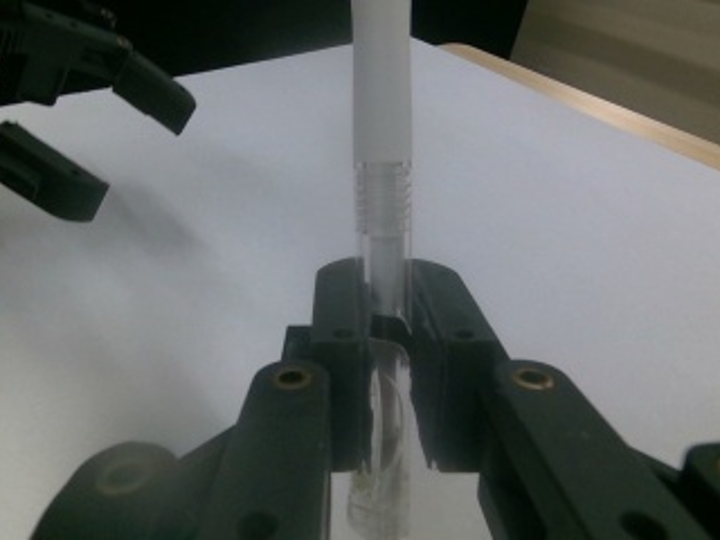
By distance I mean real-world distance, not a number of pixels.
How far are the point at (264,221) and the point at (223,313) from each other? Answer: 7.6 cm
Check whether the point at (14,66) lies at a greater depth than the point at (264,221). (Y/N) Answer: N
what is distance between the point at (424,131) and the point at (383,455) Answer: 33.8 cm
